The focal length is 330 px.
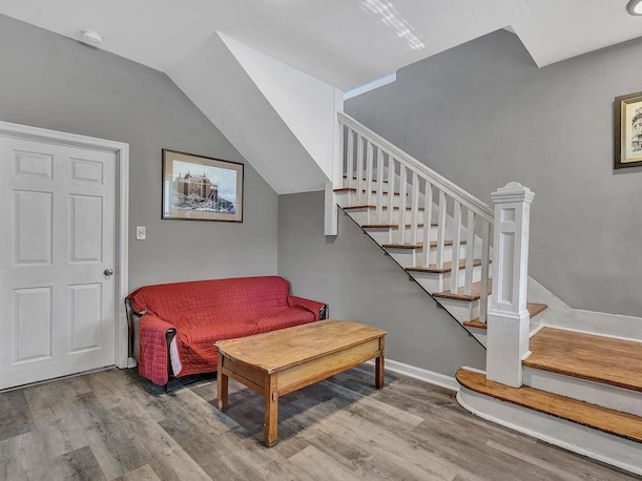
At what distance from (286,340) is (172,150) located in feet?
7.16

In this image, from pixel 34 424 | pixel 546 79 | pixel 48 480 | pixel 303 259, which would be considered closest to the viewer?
pixel 48 480

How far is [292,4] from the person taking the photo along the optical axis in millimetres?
2204

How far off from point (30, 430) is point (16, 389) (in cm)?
74

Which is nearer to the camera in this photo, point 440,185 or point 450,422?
point 450,422

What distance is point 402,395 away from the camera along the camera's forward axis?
251 centimetres

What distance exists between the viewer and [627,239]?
2580 millimetres

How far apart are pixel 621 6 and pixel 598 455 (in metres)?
2.74

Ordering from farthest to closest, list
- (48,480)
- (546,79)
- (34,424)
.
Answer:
(546,79)
(34,424)
(48,480)

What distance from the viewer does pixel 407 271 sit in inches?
112

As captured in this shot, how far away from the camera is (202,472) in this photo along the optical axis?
1663 millimetres

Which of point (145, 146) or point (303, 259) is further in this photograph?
point (303, 259)

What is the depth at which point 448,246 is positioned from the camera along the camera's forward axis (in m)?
3.16

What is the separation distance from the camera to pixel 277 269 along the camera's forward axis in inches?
165

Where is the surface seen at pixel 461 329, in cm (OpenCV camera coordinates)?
(108, 68, 258)

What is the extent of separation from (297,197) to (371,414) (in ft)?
8.07

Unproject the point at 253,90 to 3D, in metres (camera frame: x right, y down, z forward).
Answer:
(-0.58, -1.29, 2.87)

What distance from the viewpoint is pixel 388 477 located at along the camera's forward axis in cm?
165

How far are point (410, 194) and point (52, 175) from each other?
11.4 feet

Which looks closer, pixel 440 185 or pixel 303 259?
pixel 440 185

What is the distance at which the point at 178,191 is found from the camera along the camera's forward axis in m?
3.28

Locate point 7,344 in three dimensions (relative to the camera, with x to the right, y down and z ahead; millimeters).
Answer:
(-2337, 780, 2475)

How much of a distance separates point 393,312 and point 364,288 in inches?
14.9
